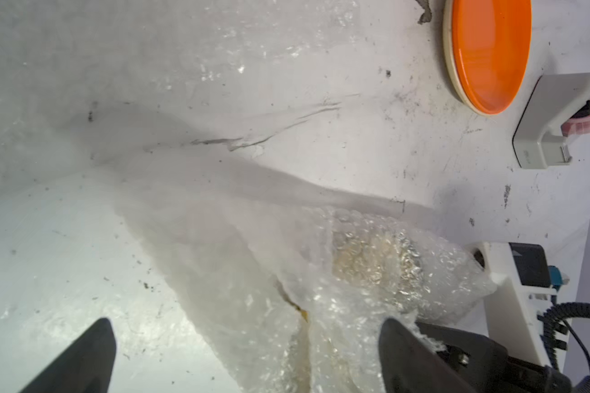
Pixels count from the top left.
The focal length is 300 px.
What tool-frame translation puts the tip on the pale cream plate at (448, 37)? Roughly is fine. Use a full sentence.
The end effector reaches the pale cream plate at (448, 37) with its fingertips after moving 0.17 meters to the right, 0.06 meters up and 0.22 meters forward.
